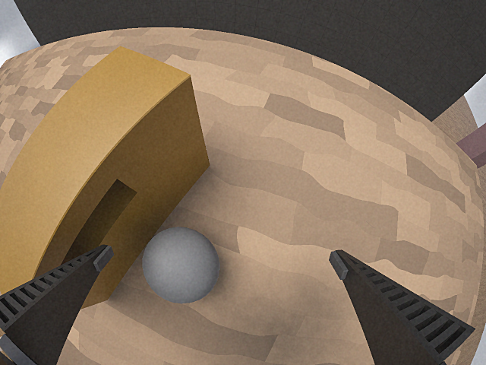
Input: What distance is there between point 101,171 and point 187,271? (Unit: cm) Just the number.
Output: 6.6
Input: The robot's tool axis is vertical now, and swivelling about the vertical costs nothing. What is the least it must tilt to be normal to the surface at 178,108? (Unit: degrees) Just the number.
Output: 90
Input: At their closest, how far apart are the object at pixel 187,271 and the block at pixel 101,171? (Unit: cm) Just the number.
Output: 1.1
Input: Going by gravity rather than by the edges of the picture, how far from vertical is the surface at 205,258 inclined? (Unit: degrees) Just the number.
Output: 39
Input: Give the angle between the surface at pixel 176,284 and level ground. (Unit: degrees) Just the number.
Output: 22
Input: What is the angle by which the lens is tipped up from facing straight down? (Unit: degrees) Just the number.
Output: 19
